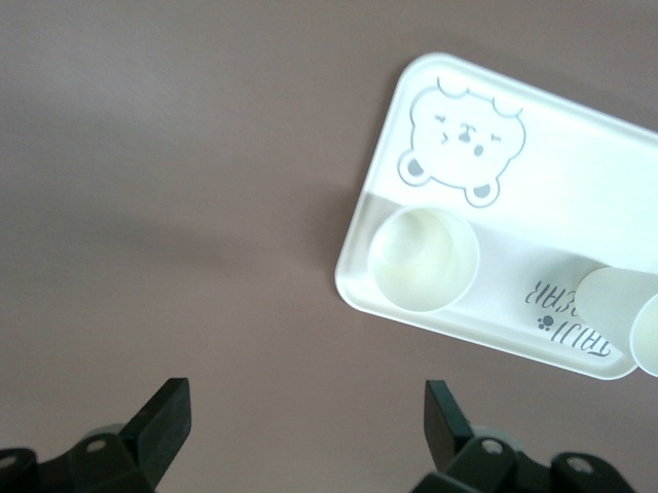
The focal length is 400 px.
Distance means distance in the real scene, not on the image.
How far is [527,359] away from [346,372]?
6.95 inches

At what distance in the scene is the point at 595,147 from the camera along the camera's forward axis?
0.342 meters

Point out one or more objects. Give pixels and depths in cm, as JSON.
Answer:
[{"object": "cup", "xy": [424, 259], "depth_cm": 35.0}, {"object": "tray", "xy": [607, 165], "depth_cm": 34.6}, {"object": "brown table", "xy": [154, 186], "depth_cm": 33.4}]

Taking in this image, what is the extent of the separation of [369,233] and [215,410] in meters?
0.224

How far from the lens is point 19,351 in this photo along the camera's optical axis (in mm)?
358

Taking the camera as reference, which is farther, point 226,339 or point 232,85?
point 226,339

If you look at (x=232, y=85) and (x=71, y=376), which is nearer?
(x=232, y=85)

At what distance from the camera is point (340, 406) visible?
38.5 centimetres

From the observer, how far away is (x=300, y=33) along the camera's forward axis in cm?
31.5

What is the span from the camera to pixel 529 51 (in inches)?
12.84

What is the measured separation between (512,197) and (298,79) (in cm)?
20.9

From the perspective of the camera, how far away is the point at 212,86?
320mm

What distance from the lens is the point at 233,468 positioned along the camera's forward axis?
1.290 ft

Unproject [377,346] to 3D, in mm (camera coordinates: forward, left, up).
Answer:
(374, -43, -90)

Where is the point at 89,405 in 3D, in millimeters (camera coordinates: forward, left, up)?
(372, 228, -146)

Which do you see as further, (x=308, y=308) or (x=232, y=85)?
(x=308, y=308)

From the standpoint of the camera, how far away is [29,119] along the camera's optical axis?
31.9 centimetres

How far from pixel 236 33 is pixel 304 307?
23.5 centimetres
